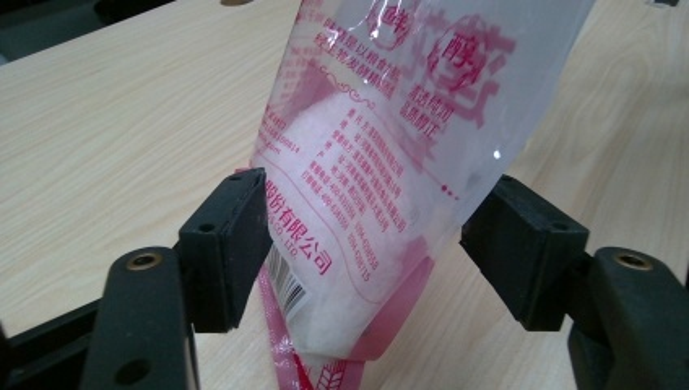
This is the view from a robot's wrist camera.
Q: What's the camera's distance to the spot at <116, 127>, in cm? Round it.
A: 29 centimetres
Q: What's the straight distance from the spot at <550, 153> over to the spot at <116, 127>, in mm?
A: 333 millimetres
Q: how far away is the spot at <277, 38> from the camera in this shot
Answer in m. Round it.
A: 0.39 metres
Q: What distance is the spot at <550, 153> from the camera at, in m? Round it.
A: 0.24 metres
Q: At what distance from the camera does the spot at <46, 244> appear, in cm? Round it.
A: 21 centimetres
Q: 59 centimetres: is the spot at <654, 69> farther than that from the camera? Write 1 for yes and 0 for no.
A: 0
